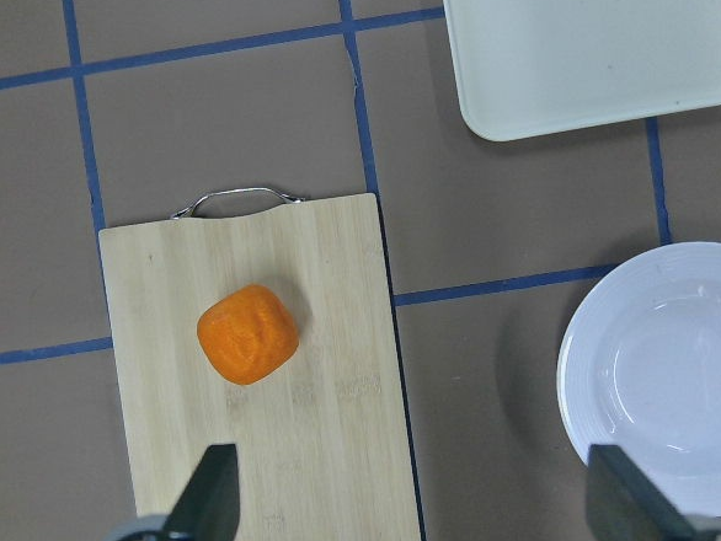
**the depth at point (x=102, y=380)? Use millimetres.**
506 mm.

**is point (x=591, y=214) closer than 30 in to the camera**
Yes.

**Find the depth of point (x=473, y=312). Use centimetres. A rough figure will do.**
49 cm.

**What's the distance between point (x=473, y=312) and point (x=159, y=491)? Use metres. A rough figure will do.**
0.31 m.

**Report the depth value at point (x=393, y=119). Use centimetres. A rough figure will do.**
49 cm.

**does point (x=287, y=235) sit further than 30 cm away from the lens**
Yes.

